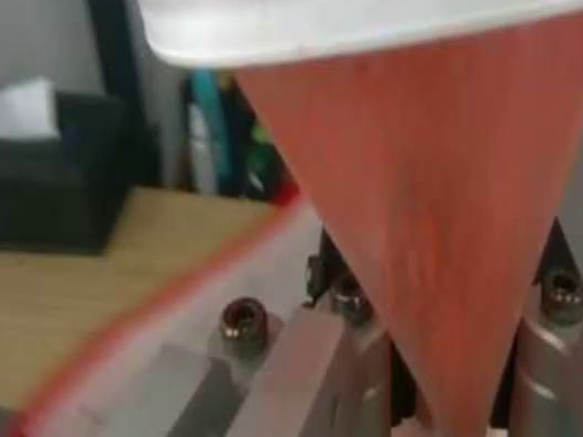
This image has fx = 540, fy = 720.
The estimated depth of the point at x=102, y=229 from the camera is 26 in.
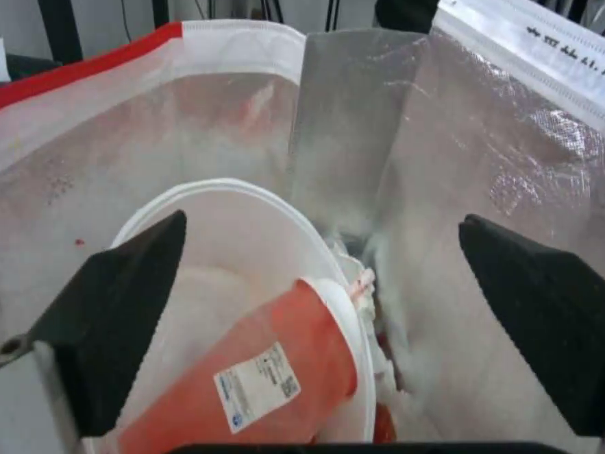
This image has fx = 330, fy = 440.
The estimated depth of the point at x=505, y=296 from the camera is 4 in.
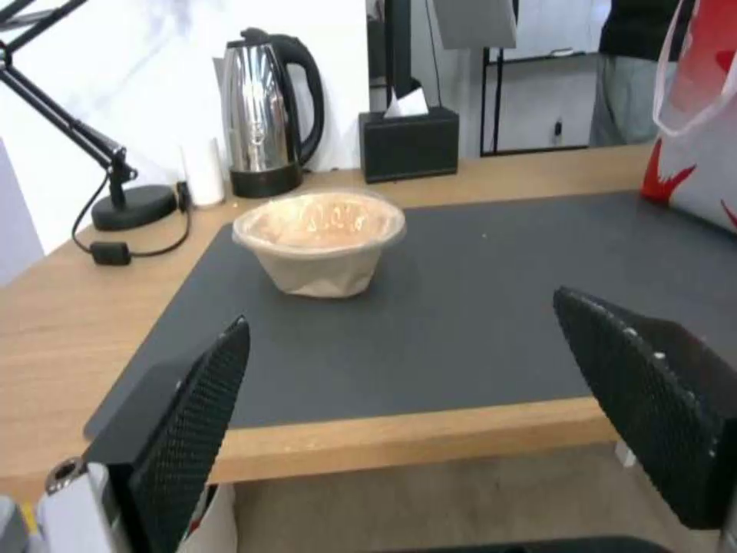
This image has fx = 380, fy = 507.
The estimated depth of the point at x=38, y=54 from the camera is 31 in.
